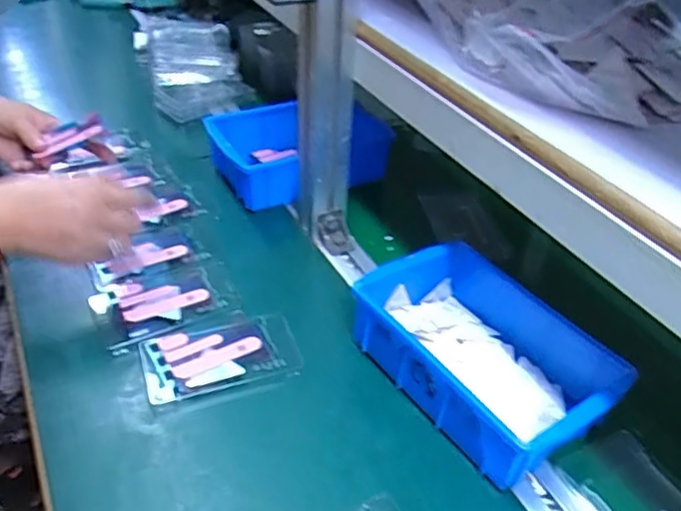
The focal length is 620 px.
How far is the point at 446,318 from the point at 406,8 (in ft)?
0.931

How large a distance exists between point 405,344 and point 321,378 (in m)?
0.082

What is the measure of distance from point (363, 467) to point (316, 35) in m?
0.369

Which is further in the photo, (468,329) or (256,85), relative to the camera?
(256,85)

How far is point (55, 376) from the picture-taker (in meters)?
0.534

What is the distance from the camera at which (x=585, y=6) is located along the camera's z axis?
456 millimetres

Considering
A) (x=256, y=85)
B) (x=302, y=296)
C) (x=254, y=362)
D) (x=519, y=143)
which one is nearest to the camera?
(x=519, y=143)

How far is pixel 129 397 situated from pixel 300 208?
28.0 cm

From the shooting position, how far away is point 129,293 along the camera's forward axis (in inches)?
23.07

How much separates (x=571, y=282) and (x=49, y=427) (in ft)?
2.226

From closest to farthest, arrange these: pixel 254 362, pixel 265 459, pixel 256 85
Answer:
1. pixel 265 459
2. pixel 254 362
3. pixel 256 85

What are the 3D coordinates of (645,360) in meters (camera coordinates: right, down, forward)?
(0.408, 0.141, 0.833)

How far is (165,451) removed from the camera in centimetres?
46.7

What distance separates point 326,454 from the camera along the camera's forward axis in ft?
1.531

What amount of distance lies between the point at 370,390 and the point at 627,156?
0.273 meters

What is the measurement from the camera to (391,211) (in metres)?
0.734

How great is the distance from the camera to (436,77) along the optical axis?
18.37 inches

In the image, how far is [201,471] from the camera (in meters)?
0.457

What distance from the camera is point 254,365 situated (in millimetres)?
527

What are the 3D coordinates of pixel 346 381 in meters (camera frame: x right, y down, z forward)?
(0.006, 0.108, 0.531)

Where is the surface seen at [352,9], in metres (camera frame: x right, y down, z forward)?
(0.011, -0.216, 0.548)

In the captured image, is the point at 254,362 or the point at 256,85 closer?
the point at 254,362

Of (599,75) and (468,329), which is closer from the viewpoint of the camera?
(599,75)
